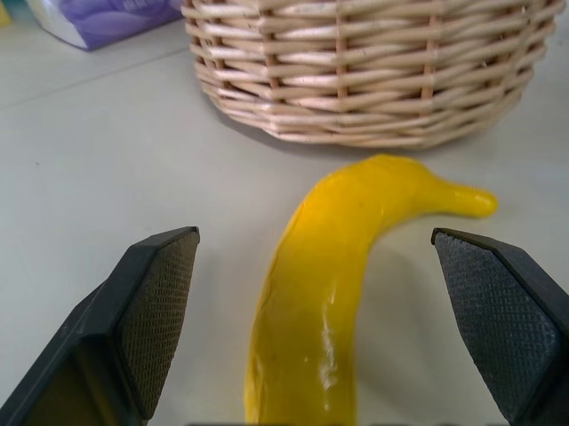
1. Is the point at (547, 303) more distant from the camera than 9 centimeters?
no
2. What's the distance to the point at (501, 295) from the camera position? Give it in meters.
0.072 meters
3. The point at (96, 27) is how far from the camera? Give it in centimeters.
26.9 centimeters
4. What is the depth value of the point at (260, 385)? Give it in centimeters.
9.1 centimeters
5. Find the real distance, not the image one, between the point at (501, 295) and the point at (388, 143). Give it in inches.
4.1 inches
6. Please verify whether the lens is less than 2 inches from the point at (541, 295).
no
